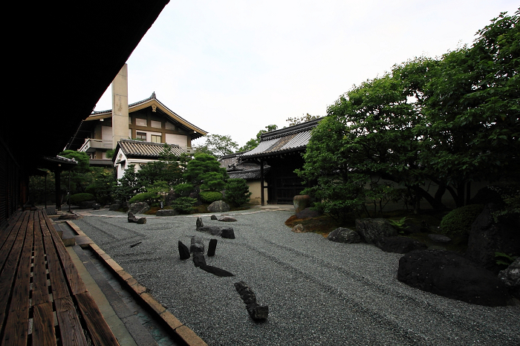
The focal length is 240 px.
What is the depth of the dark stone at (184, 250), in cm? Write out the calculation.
Opposite edges: (179, 240), (183, 260)
Physical span: about 39.6 cm
Apparent span = sqrt((183 - 179)^2 + (260 - 240)^2) = 20 px
Depth = focal length * physical span / apparent span = 240 * 39.6 / 20 = 475.2 cm
